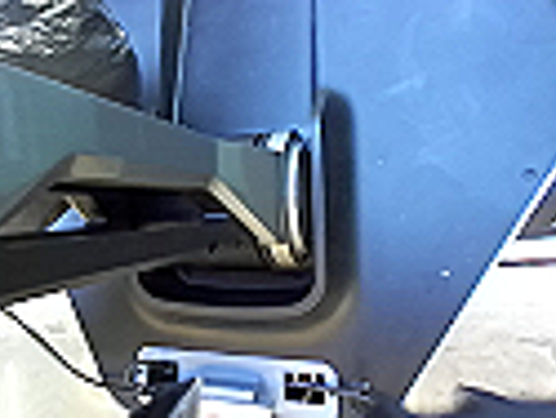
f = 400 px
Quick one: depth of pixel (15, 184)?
110 mm
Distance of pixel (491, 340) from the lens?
623 mm
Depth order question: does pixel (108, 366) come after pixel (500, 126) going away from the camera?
Yep
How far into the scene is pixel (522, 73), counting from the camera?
355 mm
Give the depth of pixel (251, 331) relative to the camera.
384 mm
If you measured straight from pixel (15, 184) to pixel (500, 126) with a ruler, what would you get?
368 mm
